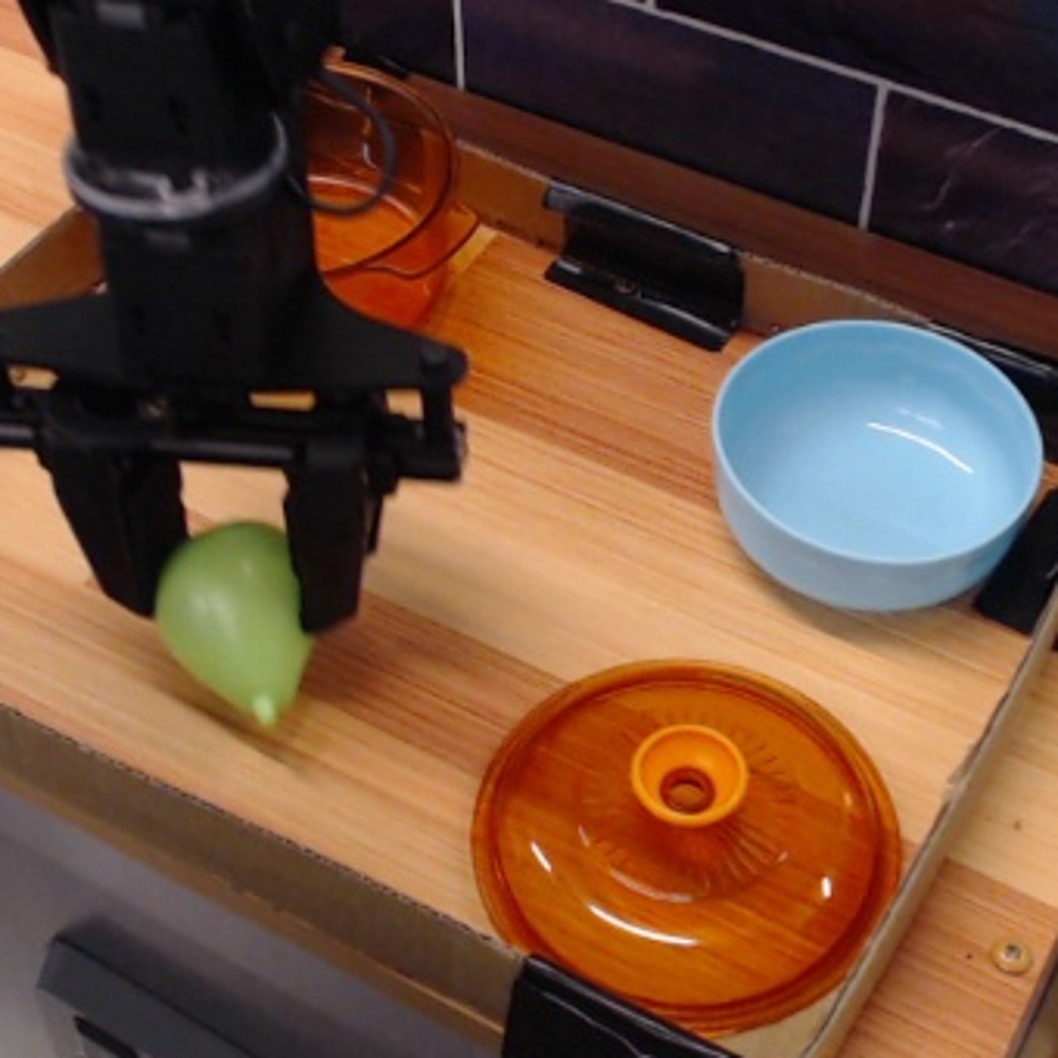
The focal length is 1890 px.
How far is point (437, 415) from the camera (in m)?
0.370
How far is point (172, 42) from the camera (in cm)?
30.9
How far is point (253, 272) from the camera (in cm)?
34.3
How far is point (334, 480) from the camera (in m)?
0.370
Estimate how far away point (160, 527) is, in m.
0.412
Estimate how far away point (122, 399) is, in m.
0.384
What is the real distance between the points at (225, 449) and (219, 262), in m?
0.054
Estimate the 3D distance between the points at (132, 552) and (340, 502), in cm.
5.1
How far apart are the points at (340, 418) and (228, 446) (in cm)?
2.7
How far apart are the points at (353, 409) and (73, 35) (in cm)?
9.4
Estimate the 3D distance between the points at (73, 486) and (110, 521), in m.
0.011
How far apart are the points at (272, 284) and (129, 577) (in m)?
0.082
